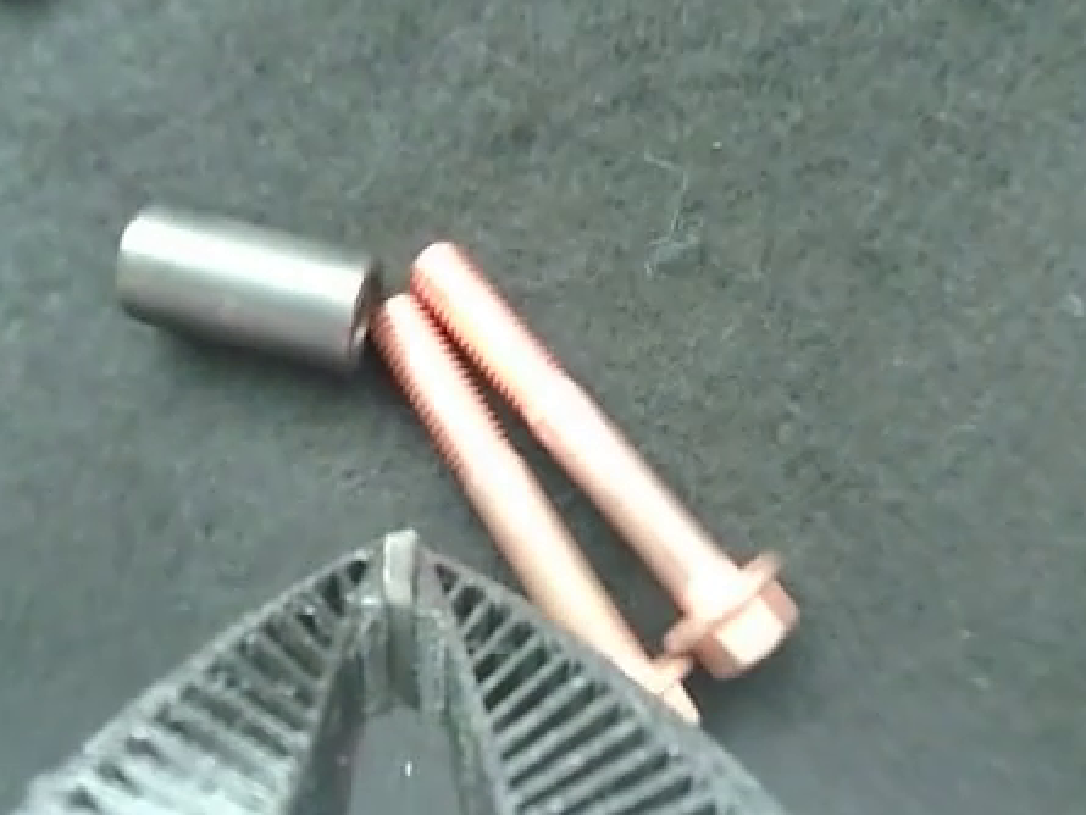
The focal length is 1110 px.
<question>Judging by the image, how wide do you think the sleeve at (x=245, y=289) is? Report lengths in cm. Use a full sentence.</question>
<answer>The sleeve at (x=245, y=289) is approximately 1.8 centimeters in width.</answer>
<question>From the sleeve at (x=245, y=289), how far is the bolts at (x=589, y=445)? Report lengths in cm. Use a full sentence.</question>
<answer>In the real scene, the sleeve at (x=245, y=289) and the bolts at (x=589, y=445) are separated by 5.3 centimeters, point to point.</answer>
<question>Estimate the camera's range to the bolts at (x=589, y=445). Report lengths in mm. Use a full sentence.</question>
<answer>The camera sees the bolts at (x=589, y=445) at a depth of 158 millimeters.</answer>
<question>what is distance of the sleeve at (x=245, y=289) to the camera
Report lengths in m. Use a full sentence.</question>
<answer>From the lens, the sleeve at (x=245, y=289) is about 0.157 meters away.</answer>
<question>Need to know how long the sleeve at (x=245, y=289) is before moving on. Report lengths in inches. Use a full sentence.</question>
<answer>The overall length of the sleeve at (x=245, y=289) works out to 1.4 inches.</answer>
